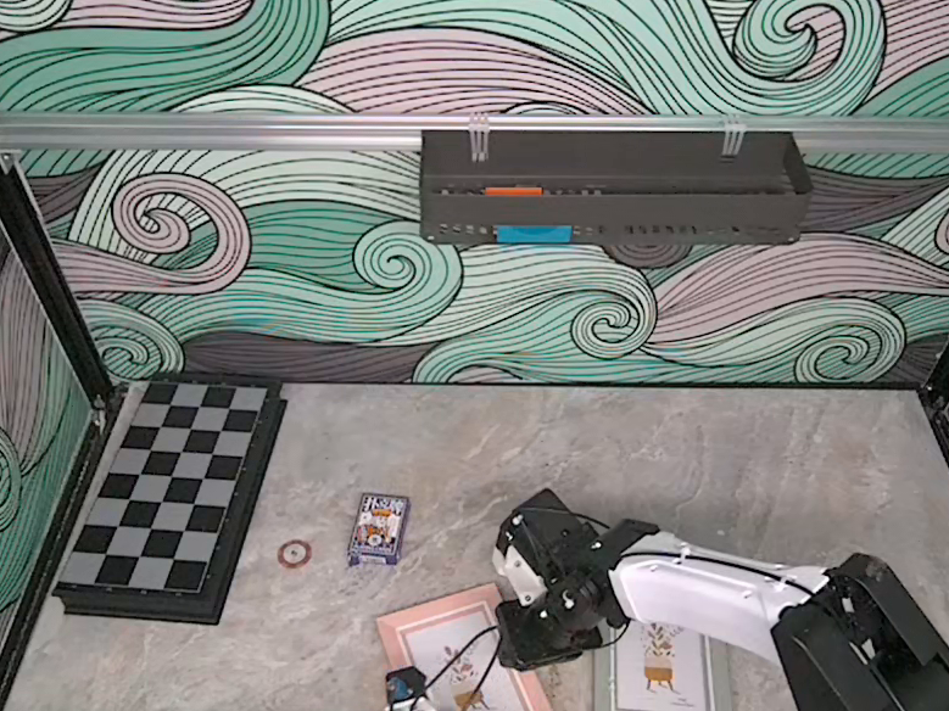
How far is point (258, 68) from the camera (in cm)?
93.6
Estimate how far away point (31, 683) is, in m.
0.957
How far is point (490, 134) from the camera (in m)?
0.956
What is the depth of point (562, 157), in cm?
97.3
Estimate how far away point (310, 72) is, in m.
0.940
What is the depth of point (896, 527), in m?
1.093
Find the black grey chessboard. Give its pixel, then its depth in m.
(158, 530), 1.038 m
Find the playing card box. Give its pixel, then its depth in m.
(377, 539), 1.051 m
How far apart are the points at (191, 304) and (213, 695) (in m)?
0.515
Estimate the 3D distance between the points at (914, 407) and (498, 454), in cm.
57.9
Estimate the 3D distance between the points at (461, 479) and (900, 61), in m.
0.676
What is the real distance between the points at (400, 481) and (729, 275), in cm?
50.2
